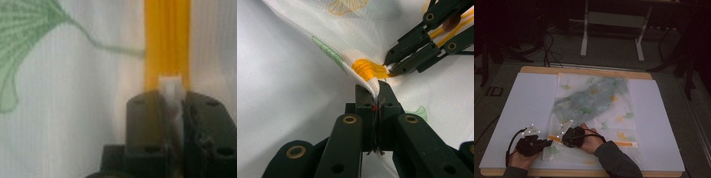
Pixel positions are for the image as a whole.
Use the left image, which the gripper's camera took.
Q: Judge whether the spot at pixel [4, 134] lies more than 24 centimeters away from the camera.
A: No
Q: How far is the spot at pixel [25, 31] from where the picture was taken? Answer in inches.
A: The spot at pixel [25, 31] sits about 4.2 inches away.
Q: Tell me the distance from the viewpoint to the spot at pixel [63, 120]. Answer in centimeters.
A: Close to 10.2 centimeters.
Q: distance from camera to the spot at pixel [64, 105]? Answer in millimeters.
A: It's 102 millimeters away.
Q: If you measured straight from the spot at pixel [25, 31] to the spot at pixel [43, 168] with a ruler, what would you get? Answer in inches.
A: Around 1.5 inches, point to point.
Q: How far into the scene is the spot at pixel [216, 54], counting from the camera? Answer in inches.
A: Roughly 4.0 inches from the viewpoint.
